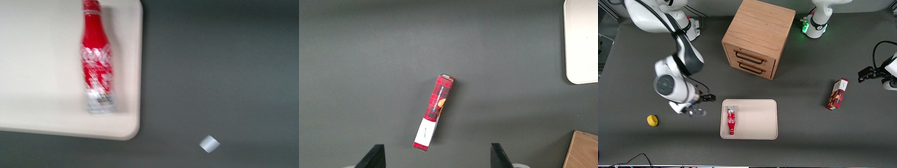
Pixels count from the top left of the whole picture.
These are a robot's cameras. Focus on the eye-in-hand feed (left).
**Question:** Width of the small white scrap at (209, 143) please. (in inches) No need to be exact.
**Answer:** 1 inch

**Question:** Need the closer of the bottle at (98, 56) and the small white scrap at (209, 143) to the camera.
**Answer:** the bottle

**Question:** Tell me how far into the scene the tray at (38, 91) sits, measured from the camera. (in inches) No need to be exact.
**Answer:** 15 inches

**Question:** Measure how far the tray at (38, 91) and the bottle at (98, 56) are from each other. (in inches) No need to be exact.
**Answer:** 6 inches

